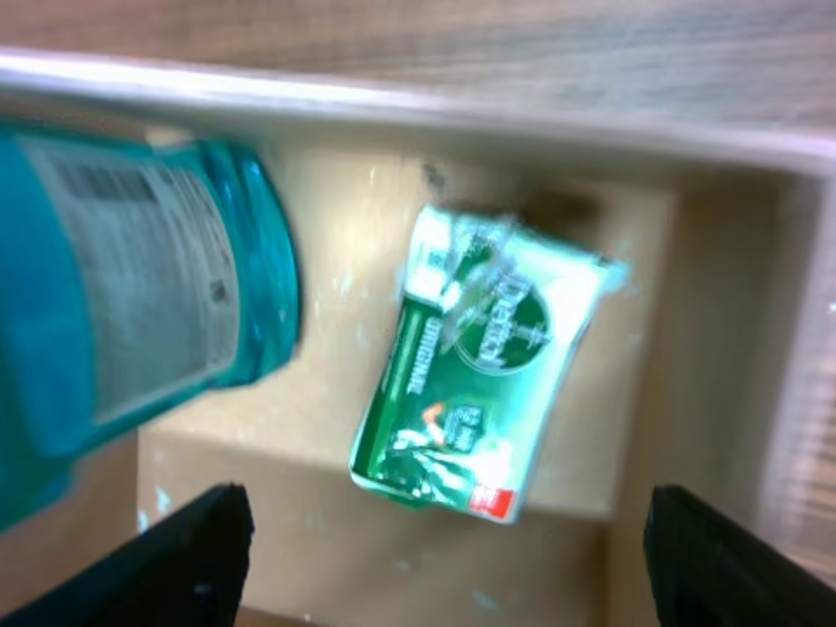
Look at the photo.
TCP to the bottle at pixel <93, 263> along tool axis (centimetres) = 3.0
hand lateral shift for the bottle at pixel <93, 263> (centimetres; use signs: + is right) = -6.7
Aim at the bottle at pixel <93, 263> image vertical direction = up
